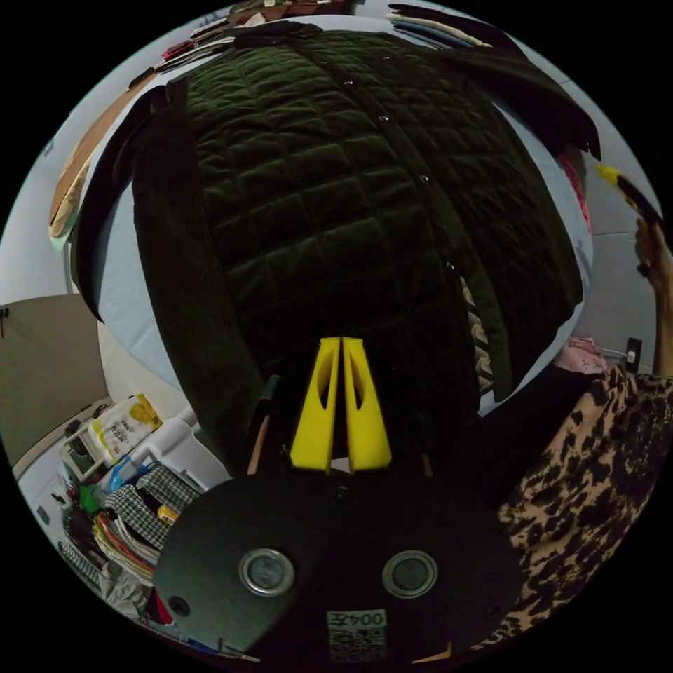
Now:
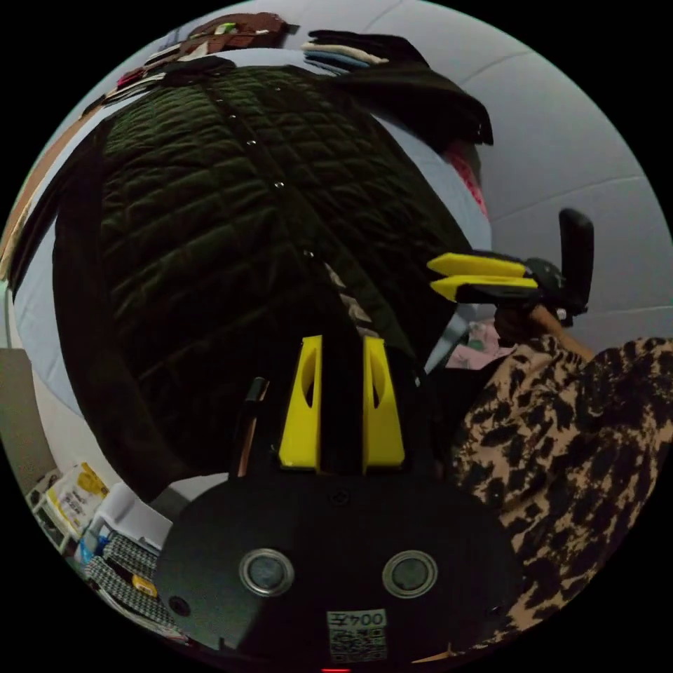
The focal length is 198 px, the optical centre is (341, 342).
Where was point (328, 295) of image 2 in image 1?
[460, 312]
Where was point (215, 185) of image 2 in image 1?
[351, 165]
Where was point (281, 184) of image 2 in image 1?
[426, 178]
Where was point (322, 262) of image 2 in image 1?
[459, 276]
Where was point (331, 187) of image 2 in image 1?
[471, 189]
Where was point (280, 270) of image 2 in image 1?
[424, 280]
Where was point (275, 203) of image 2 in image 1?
[421, 201]
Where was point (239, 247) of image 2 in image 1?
[385, 247]
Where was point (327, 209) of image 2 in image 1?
[468, 216]
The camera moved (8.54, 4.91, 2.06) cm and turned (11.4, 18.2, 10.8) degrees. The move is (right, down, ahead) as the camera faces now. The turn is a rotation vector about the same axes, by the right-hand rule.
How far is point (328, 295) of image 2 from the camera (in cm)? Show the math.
In image 1: (460, 312)
Lens distortion: too large to triangulate
Depth by eye ≈ 24.5 cm
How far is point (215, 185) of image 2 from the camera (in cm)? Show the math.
In image 1: (351, 165)
Lens distortion: too large to triangulate
Depth by eye ≈ 18.4 cm
